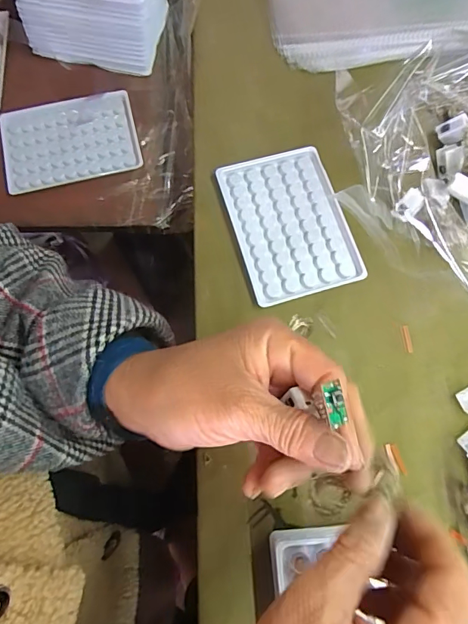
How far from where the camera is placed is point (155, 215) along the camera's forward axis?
41.5 cm

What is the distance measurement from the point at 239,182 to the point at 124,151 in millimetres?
131

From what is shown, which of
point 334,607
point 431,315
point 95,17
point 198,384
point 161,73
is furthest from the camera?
point 161,73

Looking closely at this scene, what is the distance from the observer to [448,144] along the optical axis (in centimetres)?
37.9

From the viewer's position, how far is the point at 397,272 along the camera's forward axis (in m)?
0.350

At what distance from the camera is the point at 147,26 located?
410mm

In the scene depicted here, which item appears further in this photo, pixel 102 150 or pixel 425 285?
pixel 102 150

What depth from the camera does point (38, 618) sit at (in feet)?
0.744

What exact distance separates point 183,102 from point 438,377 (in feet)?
1.143

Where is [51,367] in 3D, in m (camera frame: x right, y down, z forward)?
(-0.105, 0.031, 0.255)

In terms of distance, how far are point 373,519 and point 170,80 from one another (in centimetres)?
42.9

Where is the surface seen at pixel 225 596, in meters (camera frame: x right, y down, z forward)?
(-0.006, 0.185, 0.299)

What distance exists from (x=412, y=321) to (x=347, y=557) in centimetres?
20.9

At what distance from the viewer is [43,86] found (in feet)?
1.565

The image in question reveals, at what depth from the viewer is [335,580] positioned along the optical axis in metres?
0.186

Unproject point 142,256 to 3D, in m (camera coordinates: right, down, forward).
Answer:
(-0.127, -0.079, 0.601)

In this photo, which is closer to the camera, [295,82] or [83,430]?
[83,430]

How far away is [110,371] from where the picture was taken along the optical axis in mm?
237

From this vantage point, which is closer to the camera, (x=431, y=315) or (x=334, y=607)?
(x=334, y=607)

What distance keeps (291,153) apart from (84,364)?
257 mm

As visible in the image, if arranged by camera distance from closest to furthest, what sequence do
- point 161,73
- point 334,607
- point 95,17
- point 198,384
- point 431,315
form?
1. point 334,607
2. point 198,384
3. point 431,315
4. point 95,17
5. point 161,73

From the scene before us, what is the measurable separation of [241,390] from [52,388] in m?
0.119

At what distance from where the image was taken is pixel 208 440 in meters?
0.218
